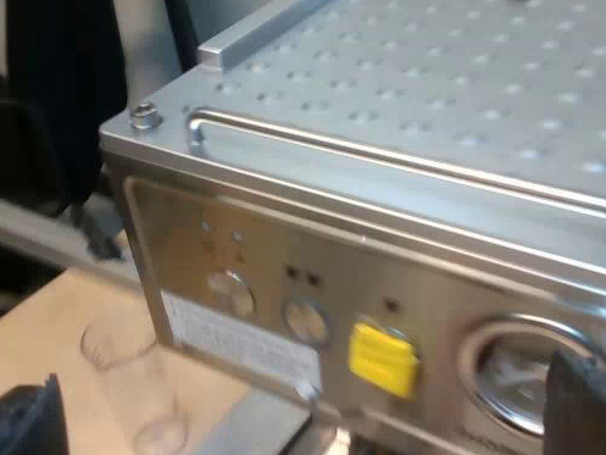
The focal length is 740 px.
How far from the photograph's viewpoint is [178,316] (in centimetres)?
28.3

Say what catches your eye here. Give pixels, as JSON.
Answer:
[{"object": "clear measuring glass", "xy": [132, 399]}]

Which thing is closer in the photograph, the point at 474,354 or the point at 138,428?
the point at 474,354

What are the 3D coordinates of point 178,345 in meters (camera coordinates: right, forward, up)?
(-0.050, 0.295, -0.047)

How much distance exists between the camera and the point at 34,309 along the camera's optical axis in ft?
2.220

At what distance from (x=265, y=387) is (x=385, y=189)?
0.107 m

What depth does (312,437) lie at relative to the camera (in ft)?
1.557

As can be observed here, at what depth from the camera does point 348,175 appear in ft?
0.700

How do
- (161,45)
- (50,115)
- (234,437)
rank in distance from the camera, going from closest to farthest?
1. (234,437)
2. (50,115)
3. (161,45)

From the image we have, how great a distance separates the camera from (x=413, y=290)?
20.8 cm

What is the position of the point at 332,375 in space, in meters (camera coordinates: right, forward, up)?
(0.010, 0.249, -0.050)

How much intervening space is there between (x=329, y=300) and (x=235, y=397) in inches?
14.23

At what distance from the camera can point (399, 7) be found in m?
0.316

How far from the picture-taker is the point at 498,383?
0.210 m

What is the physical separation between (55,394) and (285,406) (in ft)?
1.377

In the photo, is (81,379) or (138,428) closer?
(138,428)

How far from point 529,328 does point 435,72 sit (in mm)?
108

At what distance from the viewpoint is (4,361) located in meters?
0.626
